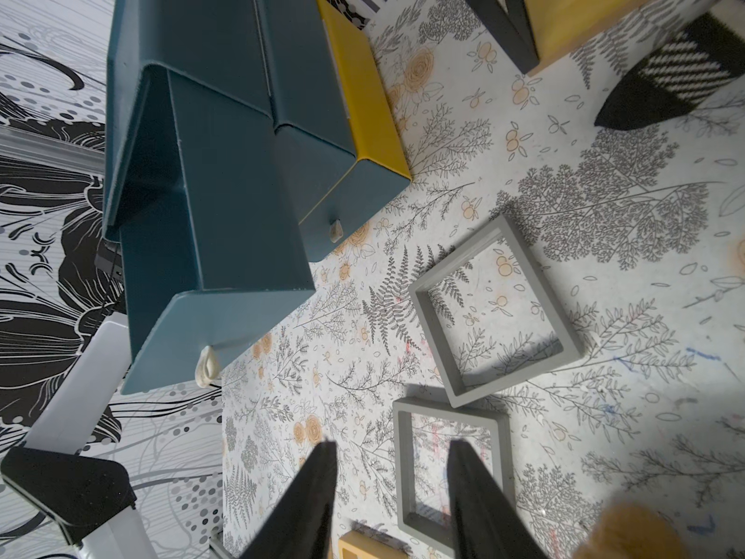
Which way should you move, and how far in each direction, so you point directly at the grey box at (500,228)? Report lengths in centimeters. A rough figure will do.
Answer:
right 8, then up 1
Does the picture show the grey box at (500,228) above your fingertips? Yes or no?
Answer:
yes
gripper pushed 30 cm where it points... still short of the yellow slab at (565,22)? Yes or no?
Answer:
no
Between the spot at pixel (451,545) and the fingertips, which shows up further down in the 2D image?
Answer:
the spot at pixel (451,545)
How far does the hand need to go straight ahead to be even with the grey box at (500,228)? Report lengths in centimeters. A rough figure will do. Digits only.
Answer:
17
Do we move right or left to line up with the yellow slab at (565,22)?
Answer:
right
